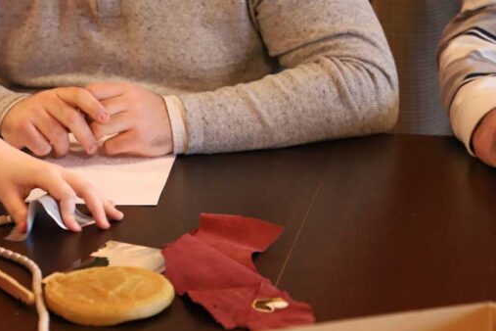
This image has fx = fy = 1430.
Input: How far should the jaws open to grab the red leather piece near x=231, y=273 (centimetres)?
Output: 11cm
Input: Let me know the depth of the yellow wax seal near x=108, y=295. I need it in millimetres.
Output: 1404mm
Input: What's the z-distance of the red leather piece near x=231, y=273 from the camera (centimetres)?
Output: 146cm
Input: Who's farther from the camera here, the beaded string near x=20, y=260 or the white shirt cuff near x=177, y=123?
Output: the white shirt cuff
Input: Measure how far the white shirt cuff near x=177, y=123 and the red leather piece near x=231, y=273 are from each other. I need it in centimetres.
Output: 49cm
